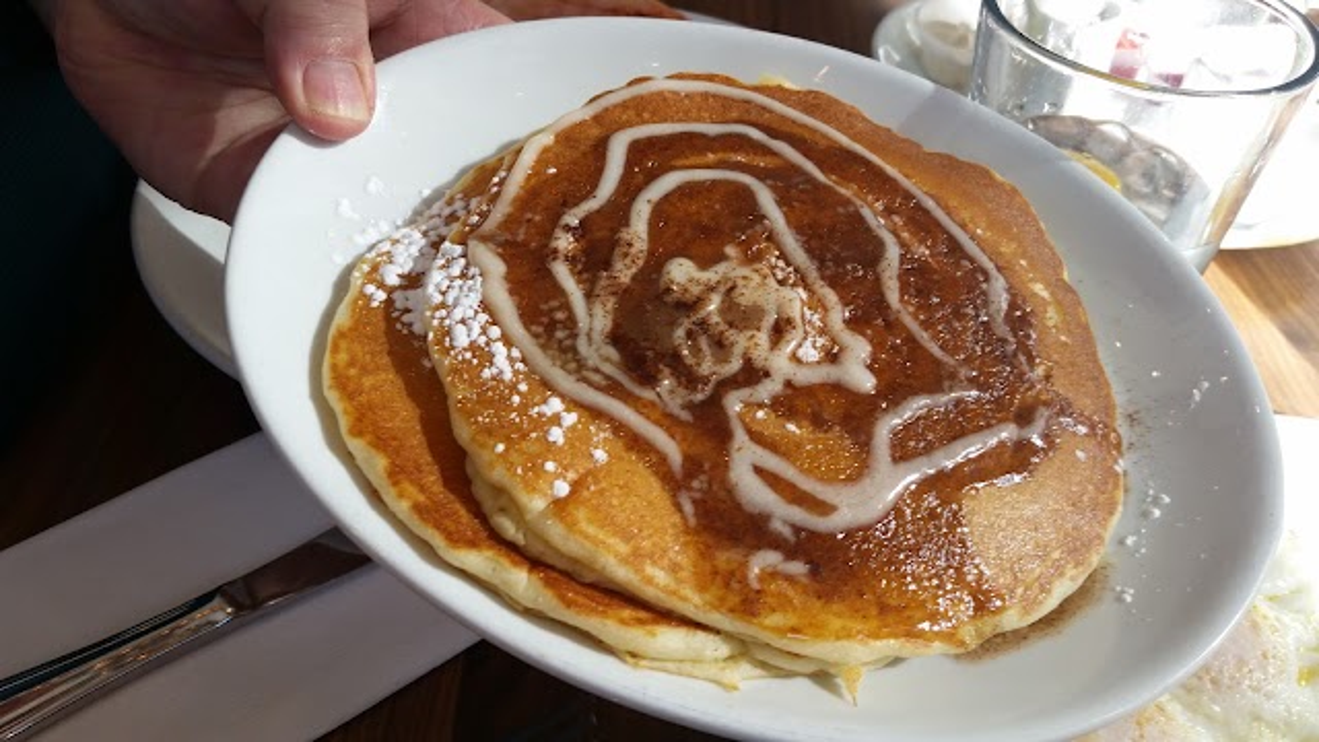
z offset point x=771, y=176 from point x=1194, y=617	92 millimetres
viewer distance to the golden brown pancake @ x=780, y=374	399 millimetres
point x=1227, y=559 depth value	374 millimetres
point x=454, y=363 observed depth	389 millimetres
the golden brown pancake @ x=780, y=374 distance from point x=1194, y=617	111 millimetres
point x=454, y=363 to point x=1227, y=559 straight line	185 millimetres
